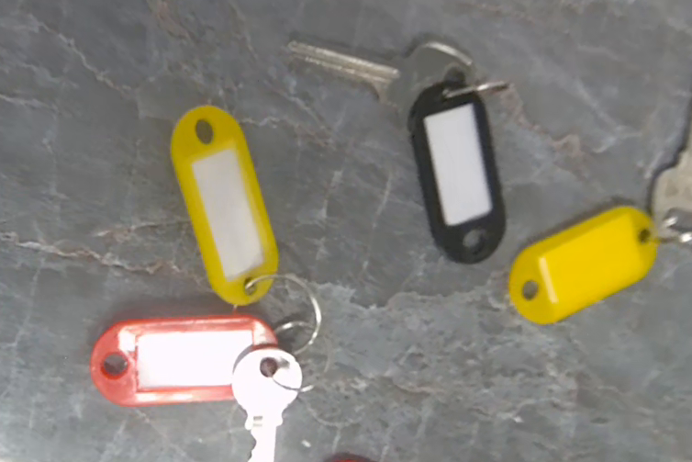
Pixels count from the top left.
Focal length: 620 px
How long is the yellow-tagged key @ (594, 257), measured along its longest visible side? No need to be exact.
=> 48 millimeters
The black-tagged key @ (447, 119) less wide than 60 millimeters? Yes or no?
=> yes
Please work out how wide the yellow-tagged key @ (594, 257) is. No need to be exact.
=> 22 millimeters
